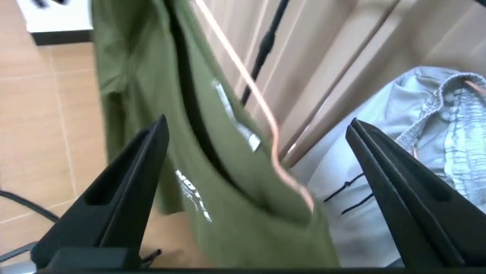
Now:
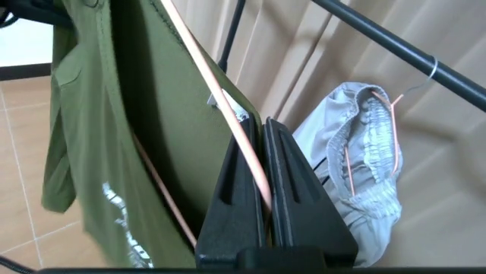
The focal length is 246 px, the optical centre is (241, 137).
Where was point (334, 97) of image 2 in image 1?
[402, 84]
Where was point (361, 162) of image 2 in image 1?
[439, 170]
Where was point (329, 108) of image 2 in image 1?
[395, 97]
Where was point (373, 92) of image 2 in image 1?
[467, 82]
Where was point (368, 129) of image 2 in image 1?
[453, 129]
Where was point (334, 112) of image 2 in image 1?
[402, 103]
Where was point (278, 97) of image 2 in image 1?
[329, 77]
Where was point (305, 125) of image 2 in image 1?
[359, 114]
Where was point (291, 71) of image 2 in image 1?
[349, 48]
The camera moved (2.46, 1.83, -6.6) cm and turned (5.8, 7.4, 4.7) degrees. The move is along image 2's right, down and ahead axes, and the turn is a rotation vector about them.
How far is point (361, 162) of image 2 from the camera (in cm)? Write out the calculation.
In image 1: (439, 170)
Lens distortion: small
With the camera's turn undone = (439, 170) rotated by (-5.8, -7.4, -4.7) degrees = (397, 178)
Parallax in x = 397 − 361 = 36 px
Pixels from centre = 397 − 241 = 156 px
Depth = (focal length × move right − pixels from centre × move ahead) ÷ parallax = (246 × 2.46 − 156 × (-6.6)) ÷ 36 = (605.16 − (-1029.6)) ÷ 36 = 1634.76 ÷ 36 = 45.4 cm
